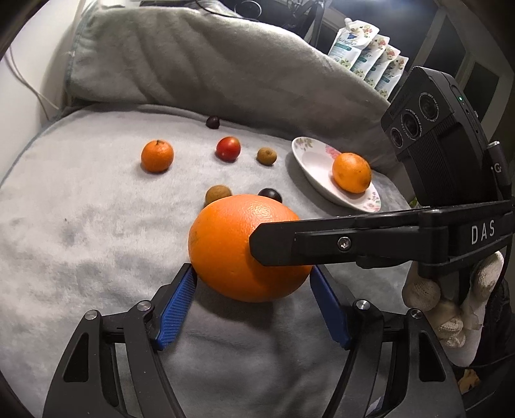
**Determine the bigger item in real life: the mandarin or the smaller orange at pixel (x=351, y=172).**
the smaller orange

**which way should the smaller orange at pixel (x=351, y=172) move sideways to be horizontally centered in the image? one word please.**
left

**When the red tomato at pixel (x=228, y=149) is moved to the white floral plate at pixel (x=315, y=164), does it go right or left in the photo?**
right

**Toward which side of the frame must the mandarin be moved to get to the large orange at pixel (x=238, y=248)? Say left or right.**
right

